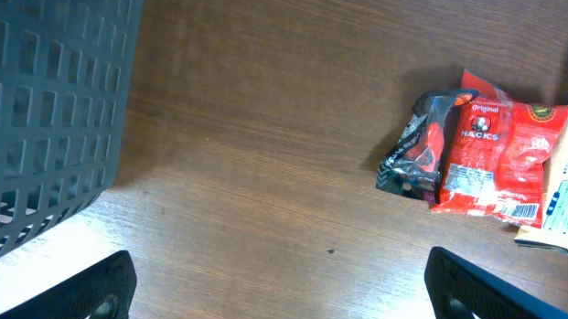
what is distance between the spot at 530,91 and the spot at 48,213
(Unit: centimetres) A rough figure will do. About 51 centimetres.
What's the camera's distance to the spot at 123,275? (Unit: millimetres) About 88 millimetres.
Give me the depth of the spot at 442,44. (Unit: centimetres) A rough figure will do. About 34 centimetres.
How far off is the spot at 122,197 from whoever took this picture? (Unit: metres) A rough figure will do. About 0.37 metres.
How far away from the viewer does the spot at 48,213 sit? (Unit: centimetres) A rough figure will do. About 25 centimetres.
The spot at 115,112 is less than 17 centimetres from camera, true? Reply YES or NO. NO.
